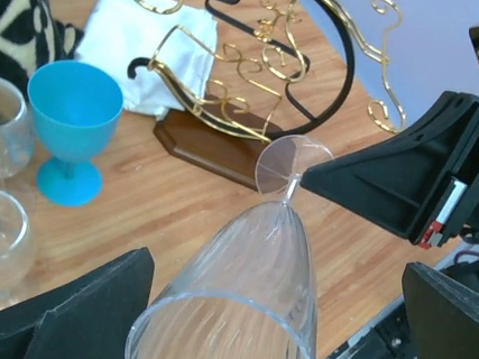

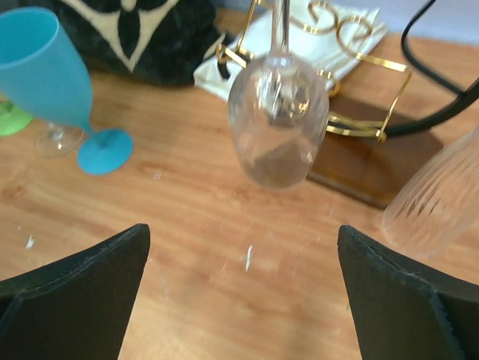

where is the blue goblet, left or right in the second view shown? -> left
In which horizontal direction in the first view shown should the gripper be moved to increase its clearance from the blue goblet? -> right
